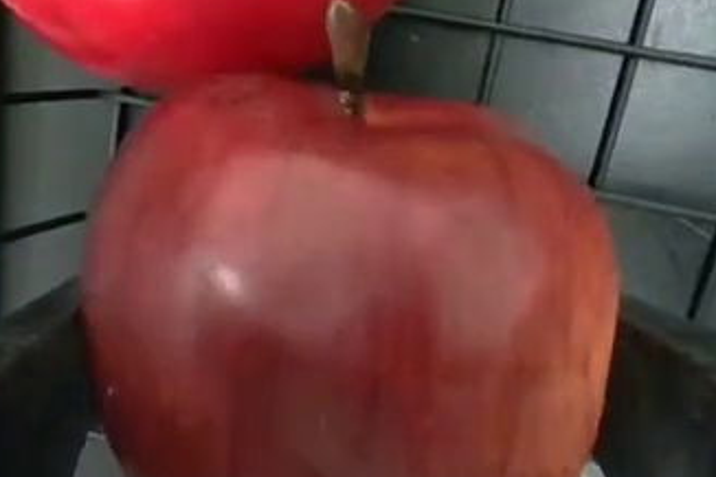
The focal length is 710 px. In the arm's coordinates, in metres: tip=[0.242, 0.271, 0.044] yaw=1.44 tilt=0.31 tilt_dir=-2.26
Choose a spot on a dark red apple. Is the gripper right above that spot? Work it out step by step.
Dark red apple: at (352, 273)
Going straight down, the gripper lands at: (333, 306)
Error right in the picture ≈ 0.009 m
Error up in the picture ≈ 0.018 m
Picture right, in the arm's axes = (cos(yaw), sin(yaw)) = (cos(1.44), sin(1.44)) = (0.130, 0.991)
Picture up, in the arm's axes = (-sin(yaw), cos(yaw)) = (-0.991, 0.130)
Move = error right · picture right + error up · picture up = 0.009 · (0.130, 0.991) + 0.018 · (-0.991, 0.130) = (-0.017, 0.011) m
Goal = tip + move = (0.242, 0.271) + (-0.017, 0.011) = (0.225, 0.282) m
Length of the move = √((-0.017)² + 0.011²) = 0.02025 m
Lined up (within 0.02 m)? 0.02025 ≥ 0.02, so no
